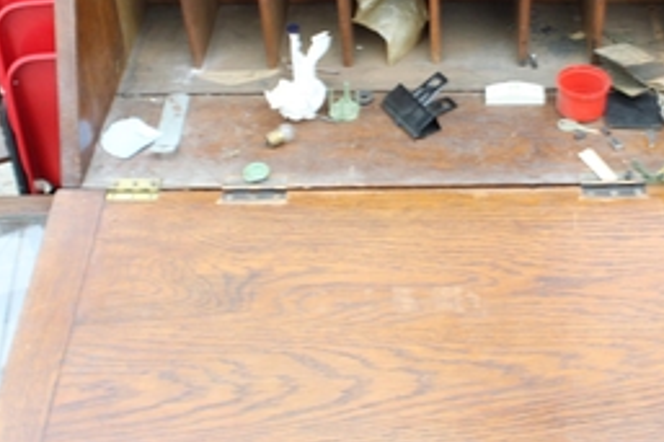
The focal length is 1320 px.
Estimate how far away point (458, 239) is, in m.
1.19
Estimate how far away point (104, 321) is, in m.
1.12
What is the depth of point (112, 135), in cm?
126.7
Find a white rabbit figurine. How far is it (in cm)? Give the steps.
Location: (303, 81)
Endpoints: (290, 120), (321, 32)
Span in pixels = sqrt((321 - 290)^2 + (120 - 32)^2) = 93 px
Real span ≈ 9.2 cm
Distance from the camera = focal length * real span / span in pixels = 1320 * 9.2 / 93 = 130.6 cm
